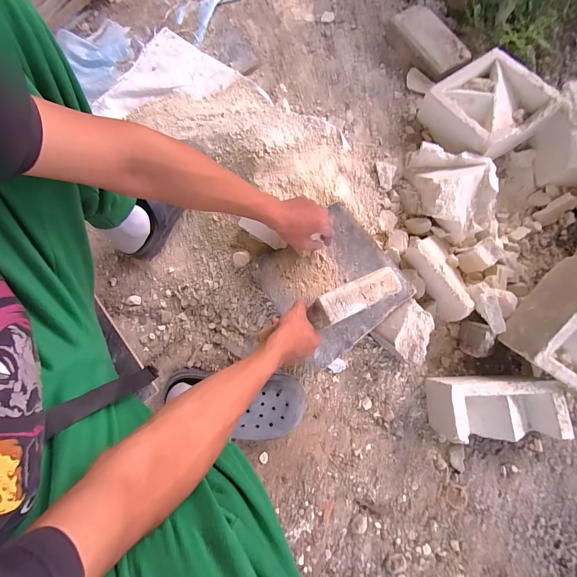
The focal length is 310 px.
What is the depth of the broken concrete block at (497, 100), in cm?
72.3
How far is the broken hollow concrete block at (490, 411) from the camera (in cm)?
58.7
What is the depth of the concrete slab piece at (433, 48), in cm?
80.6
